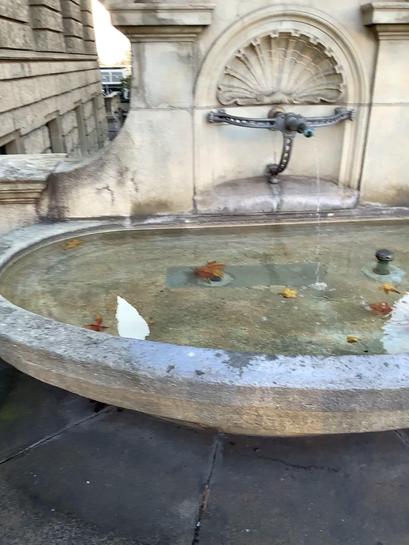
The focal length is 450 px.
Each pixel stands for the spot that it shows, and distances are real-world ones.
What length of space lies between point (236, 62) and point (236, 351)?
1455 millimetres

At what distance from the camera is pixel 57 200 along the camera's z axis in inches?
94.1

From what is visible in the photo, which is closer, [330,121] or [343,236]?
[330,121]

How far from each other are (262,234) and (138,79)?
1058 millimetres

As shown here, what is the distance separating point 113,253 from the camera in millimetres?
2479

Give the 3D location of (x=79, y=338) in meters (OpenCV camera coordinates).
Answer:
(-0.40, 0.23, 1.43)

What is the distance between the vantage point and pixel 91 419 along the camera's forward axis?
7.08 feet

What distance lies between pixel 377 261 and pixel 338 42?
4.00 feet

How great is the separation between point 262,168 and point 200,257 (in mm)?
614

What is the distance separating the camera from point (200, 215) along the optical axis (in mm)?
2500

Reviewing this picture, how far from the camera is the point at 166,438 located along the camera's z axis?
6.69ft

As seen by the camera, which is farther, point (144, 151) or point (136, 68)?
point (144, 151)

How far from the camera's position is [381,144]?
2.40 m

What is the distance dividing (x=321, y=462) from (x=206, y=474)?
1.62 ft

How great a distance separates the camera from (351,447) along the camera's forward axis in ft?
6.52

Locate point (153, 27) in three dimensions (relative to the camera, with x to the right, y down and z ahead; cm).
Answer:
(-23, -109, 205)

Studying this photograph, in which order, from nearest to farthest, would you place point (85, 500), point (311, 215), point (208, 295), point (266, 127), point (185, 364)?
point (185, 364), point (85, 500), point (266, 127), point (311, 215), point (208, 295)

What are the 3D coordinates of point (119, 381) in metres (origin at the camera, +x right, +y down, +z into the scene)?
(-0.25, 0.34, 1.33)

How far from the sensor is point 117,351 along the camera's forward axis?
1.35 metres

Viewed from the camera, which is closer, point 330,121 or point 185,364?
point 185,364

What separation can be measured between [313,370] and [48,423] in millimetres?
1439

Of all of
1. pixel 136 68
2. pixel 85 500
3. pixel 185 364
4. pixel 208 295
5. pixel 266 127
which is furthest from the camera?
pixel 208 295

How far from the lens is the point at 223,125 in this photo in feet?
7.84
